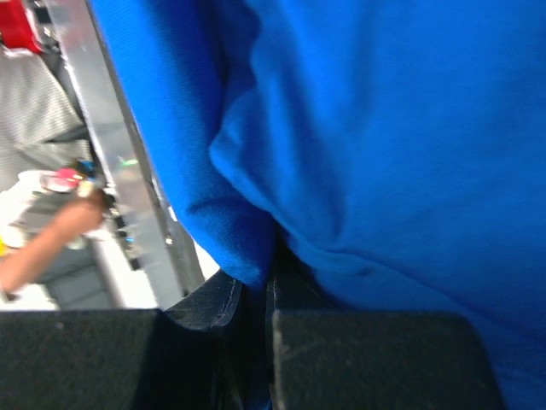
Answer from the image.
Can you tell how far the spot at pixel 146,92 is from the camera in millimeters? Roughly is fine. Digits only.
99
Next, the distance between the spot at pixel 36,69 and the spot at pixel 425,235. Use millimeters. Roughly is fine. Digits only.
1098
How far away does the spot at pixel 36,69 sit from the point where this was shot in millimeters? Roughly is fine. Digits only.
871
The spot at pixel 474,366 — depth in millimeters? Roughly is fine. Digits only.
31
